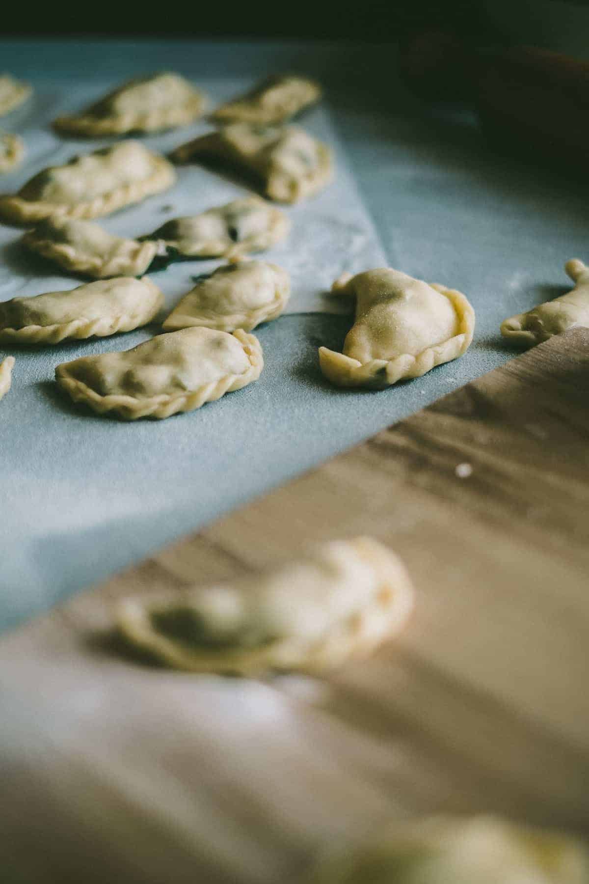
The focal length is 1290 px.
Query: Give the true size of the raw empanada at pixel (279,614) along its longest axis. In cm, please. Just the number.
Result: 10.0
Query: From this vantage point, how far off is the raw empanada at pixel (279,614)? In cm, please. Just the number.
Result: 44.7
